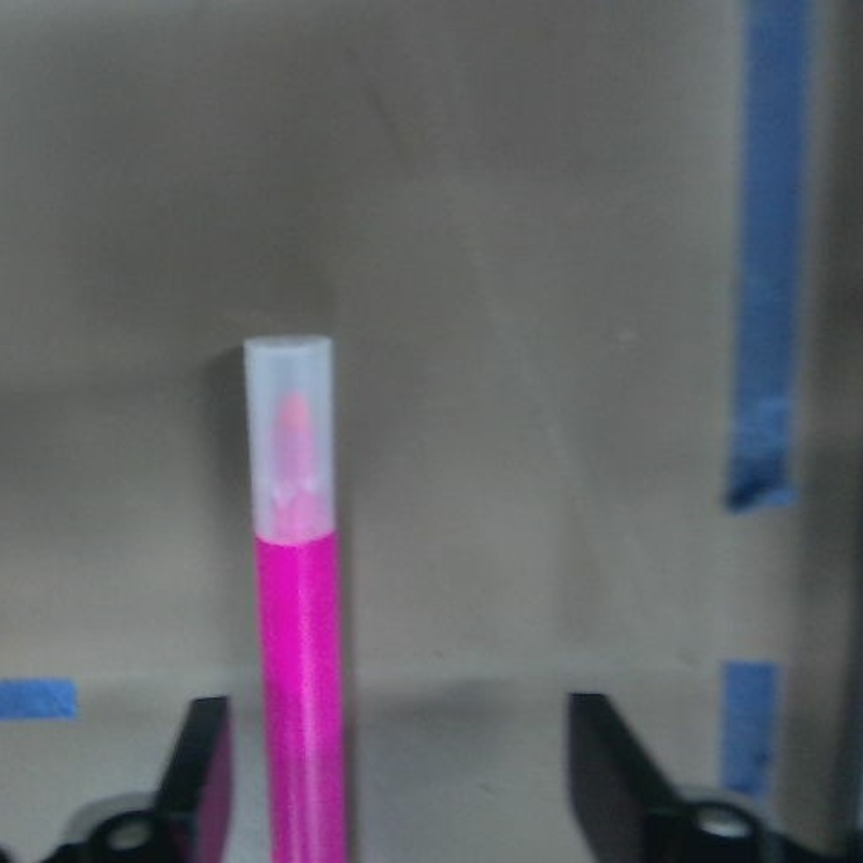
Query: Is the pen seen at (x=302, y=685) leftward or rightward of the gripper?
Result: left
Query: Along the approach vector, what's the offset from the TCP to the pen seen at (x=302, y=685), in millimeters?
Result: 25 millimeters
